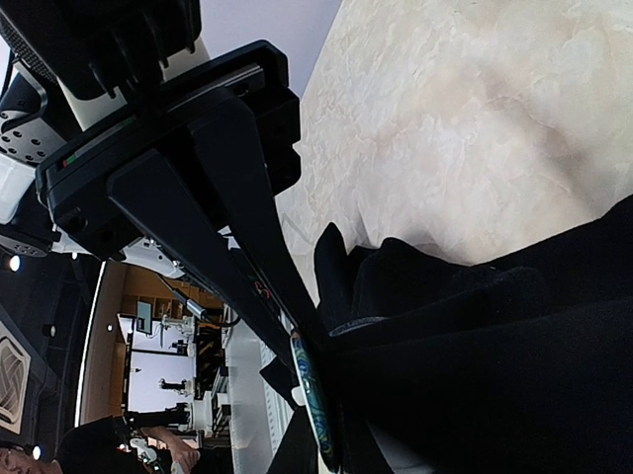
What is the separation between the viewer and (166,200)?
0.285 feet

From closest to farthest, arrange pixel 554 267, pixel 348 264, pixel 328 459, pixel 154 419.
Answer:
pixel 328 459 < pixel 554 267 < pixel 348 264 < pixel 154 419

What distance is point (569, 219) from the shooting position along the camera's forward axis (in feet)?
0.38

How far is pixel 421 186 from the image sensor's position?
0.21 meters

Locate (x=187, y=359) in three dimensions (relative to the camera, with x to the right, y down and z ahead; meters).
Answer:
(-1.411, 1.320, 3.270)

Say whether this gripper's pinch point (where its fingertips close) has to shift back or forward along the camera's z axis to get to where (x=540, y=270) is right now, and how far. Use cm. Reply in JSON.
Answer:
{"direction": "forward", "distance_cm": 3.1}

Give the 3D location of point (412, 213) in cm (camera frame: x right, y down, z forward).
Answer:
(6.3, -1.6, 22.0)

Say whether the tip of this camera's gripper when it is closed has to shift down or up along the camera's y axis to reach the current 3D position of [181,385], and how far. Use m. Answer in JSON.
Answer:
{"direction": "down", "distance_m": 1.285}

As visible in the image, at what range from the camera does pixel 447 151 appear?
0.19m

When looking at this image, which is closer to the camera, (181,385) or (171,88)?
(171,88)

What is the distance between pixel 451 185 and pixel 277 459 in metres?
0.17

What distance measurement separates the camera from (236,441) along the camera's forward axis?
0.67m

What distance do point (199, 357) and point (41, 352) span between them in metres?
2.19

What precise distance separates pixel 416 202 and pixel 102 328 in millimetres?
5336

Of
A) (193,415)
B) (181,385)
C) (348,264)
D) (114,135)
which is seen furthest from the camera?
(181,385)

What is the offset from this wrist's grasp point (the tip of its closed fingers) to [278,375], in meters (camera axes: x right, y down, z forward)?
(-0.040, 0.079, 0.208)

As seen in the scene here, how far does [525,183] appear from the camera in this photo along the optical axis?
13.8 cm

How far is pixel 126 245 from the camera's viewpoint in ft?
0.40

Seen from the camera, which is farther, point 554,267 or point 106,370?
point 106,370

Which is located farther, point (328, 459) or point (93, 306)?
point (93, 306)

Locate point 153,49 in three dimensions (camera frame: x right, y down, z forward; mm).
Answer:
(-37, -42, 61)

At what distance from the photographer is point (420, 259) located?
0.20 m

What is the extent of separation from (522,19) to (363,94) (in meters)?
0.19

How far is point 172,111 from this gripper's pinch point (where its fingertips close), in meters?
0.10

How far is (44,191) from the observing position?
0.09m

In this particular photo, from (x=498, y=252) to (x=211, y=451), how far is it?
3.547ft

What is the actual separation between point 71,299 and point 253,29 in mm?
4910
